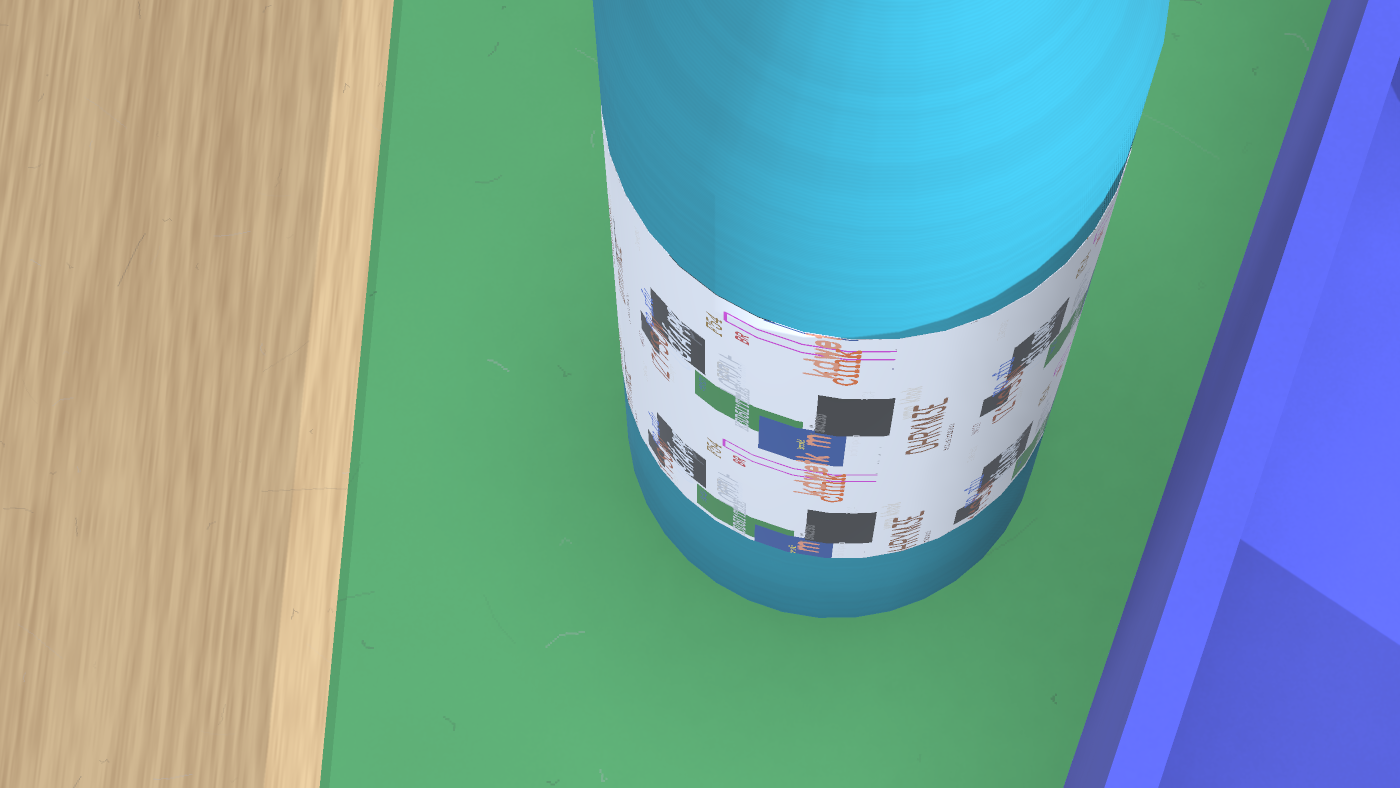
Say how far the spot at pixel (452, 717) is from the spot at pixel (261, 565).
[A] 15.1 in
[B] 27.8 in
B
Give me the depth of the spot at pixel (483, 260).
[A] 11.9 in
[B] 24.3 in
B
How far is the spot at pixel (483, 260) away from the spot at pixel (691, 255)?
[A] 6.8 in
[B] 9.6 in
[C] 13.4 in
A
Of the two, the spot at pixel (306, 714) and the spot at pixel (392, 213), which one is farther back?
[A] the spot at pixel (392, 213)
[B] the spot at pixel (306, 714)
B
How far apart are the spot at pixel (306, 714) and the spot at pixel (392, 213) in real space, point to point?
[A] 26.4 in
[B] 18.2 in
A
